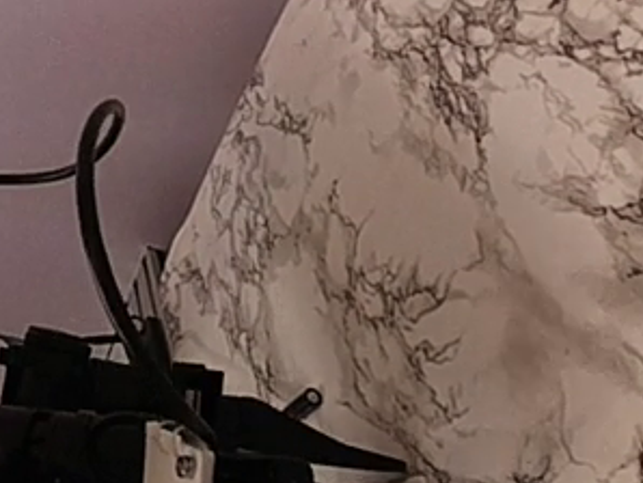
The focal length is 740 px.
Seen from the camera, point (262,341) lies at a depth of 18.9 in.
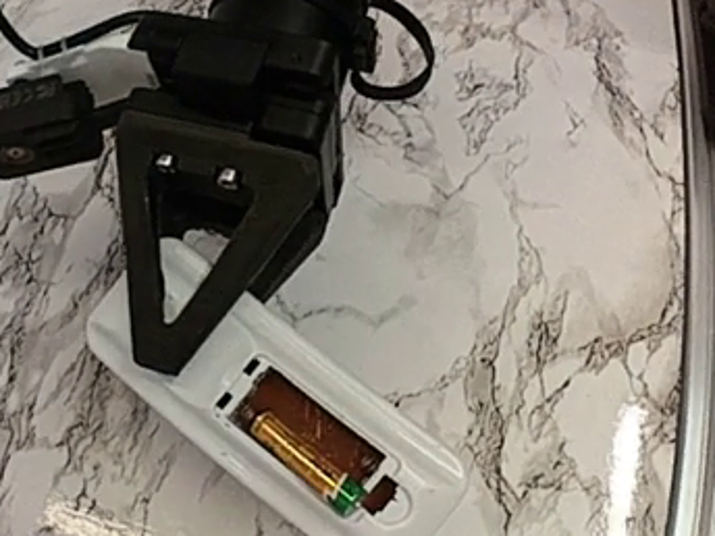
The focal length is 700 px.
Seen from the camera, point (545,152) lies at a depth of 14.4 in.
